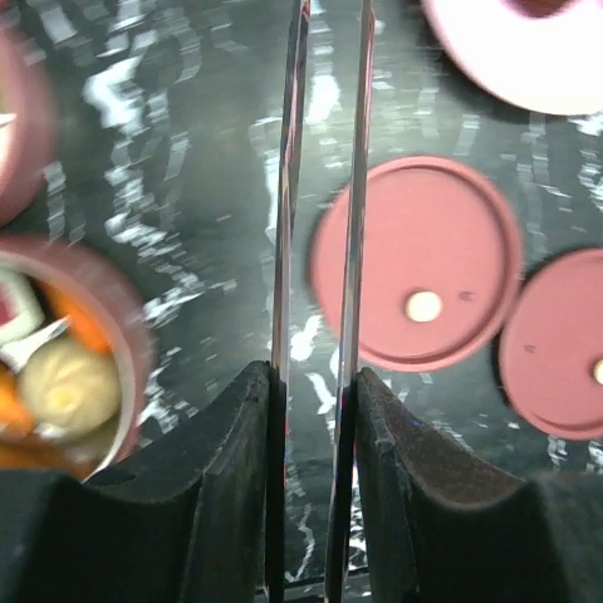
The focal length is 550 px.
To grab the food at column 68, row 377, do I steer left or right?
left
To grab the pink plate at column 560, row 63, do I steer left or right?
right
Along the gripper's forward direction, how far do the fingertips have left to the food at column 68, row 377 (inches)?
3.4 in
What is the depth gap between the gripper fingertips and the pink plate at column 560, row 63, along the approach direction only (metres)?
0.270 m
